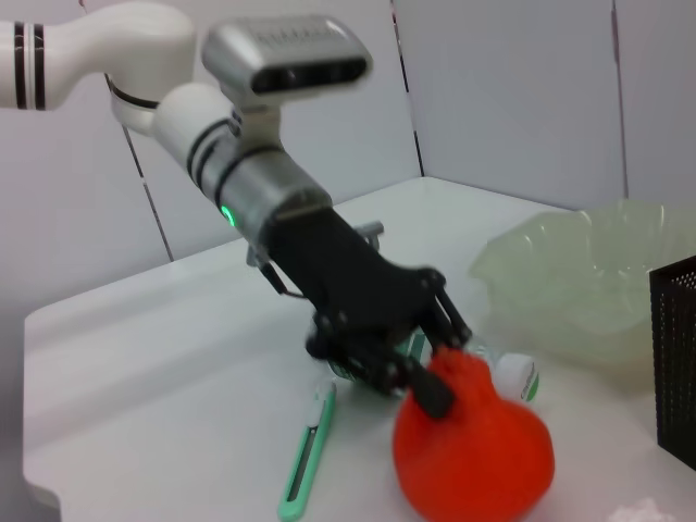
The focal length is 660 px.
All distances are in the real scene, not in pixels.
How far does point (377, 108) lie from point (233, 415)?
24.07 inches

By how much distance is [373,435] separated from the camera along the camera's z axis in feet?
1.48

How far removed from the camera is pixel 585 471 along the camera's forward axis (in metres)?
0.38

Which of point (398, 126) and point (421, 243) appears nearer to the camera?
point (421, 243)

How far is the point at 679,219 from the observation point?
1.845 ft

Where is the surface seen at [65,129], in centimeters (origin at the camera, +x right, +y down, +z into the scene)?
(-36.5, -16.8, 83.7)

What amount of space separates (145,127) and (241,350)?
0.23 meters

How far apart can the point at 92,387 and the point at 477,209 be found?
495 mm

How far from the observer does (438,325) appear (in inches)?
15.60

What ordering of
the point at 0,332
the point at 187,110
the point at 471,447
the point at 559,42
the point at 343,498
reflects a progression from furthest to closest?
the point at 0,332 → the point at 559,42 → the point at 187,110 → the point at 343,498 → the point at 471,447

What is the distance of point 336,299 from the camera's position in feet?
1.22

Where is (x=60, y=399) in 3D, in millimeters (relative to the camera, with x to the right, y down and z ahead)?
(-270, 125, 610)

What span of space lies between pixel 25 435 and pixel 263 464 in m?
0.24

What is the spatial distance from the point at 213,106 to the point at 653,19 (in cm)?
40.1

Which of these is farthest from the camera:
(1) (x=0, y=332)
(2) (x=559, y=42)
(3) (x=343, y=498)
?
(1) (x=0, y=332)

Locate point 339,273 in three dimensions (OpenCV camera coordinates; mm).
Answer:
(-9, 6, 384)

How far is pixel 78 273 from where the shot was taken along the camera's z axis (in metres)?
0.89

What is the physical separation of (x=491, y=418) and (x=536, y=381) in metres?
0.11

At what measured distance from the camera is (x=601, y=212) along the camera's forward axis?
599 mm

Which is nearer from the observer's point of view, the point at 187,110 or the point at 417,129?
the point at 187,110

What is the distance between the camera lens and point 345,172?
1.01 m

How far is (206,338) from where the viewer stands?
66.2 cm

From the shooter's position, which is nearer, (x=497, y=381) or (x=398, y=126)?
(x=497, y=381)
